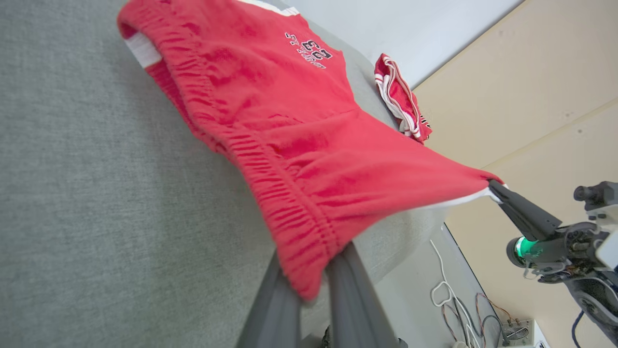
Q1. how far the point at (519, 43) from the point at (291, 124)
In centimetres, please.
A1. Looks like 149.0 cm.

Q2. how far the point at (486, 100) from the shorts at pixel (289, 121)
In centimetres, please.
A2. Looks like 141.9 cm.

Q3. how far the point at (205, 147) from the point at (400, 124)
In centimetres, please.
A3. Looks like 38.0 cm.

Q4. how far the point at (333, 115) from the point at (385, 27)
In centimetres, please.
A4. Looks like 91.6 cm.

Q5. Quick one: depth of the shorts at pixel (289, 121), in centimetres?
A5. The shorts at pixel (289, 121) sits about 16.5 cm away.

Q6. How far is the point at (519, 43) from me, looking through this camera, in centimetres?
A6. Approximately 108.9 cm.

